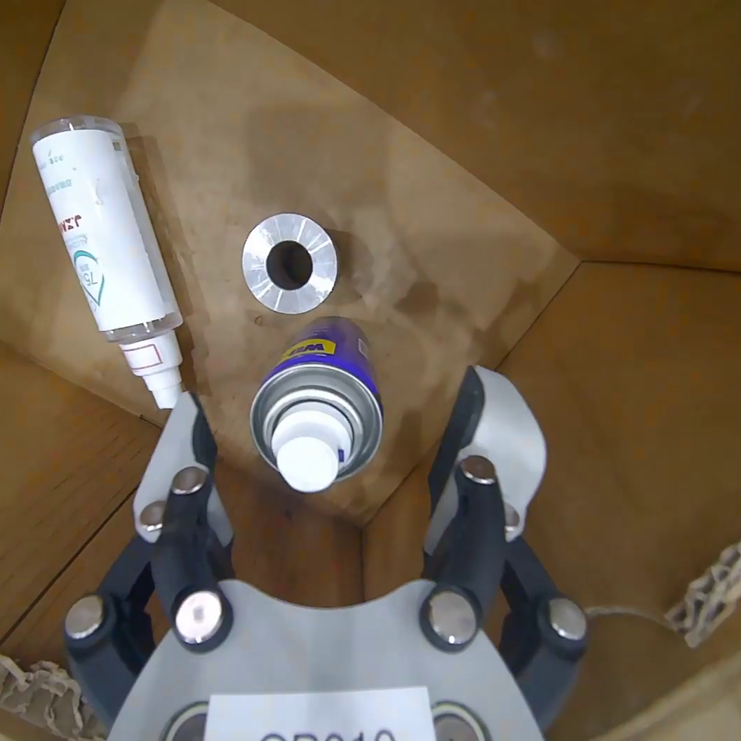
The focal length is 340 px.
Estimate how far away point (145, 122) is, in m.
0.165
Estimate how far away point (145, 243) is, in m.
0.162
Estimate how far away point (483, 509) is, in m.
0.073
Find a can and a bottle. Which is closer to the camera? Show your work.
Can: pixel (316, 412), depth ≈ 10.2 cm
Bottle: pixel (83, 161), depth ≈ 13.9 cm
Comparison: 10.2 < 13.9
Closer: can
